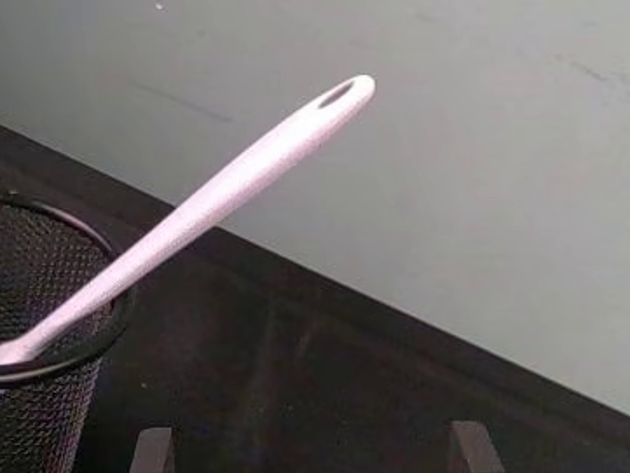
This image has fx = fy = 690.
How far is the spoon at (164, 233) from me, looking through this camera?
7.6 inches
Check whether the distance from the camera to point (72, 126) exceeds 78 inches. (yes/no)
no
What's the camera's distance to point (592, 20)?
24.7 inches
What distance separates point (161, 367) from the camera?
13.2 inches
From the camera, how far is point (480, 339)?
31.0 inches
